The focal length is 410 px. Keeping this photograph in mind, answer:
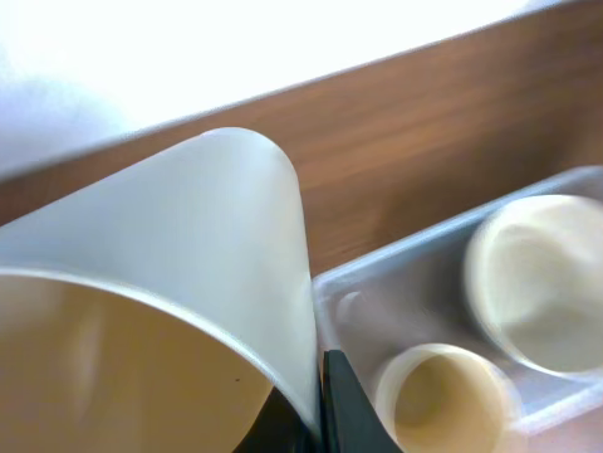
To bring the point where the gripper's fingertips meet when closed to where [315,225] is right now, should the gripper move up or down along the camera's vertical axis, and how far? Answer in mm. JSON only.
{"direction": "up", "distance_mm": 35}

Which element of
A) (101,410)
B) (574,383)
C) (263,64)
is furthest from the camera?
(263,64)

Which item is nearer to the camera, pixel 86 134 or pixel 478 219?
pixel 478 219

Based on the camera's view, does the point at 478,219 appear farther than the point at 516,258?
Yes

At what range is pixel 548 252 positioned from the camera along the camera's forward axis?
435mm

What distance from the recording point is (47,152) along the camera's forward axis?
1.837 feet

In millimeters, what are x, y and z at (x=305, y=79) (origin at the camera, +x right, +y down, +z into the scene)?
(7, -204, 569)

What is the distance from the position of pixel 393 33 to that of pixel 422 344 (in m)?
0.398

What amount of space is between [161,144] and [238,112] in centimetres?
11.2

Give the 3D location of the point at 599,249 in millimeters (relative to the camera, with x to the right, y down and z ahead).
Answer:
(300, 23, 392)

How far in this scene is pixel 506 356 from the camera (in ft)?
1.454

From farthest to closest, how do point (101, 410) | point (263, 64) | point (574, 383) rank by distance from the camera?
point (263, 64) → point (574, 383) → point (101, 410)

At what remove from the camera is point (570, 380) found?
1.415ft

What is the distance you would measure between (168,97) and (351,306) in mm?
349

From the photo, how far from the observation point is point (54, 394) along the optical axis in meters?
0.117

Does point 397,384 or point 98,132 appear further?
point 98,132

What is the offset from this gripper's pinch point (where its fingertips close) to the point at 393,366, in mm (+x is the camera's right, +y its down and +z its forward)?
(99, 122, 354)

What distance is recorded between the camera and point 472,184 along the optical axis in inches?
19.83

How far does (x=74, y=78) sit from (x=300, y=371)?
49.9 centimetres

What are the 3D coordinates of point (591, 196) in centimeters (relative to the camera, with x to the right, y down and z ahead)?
(36.0, -3.7, 48.6)

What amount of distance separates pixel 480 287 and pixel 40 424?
1.403 feet

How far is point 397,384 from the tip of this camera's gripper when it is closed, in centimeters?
37.6

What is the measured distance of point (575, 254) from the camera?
414 millimetres

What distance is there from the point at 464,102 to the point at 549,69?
0.130 meters

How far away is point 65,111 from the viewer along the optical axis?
0.503 m

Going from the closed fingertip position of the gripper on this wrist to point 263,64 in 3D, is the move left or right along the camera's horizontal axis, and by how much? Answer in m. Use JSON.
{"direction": "left", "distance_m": 0.052}

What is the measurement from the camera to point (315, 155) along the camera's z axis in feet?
1.756
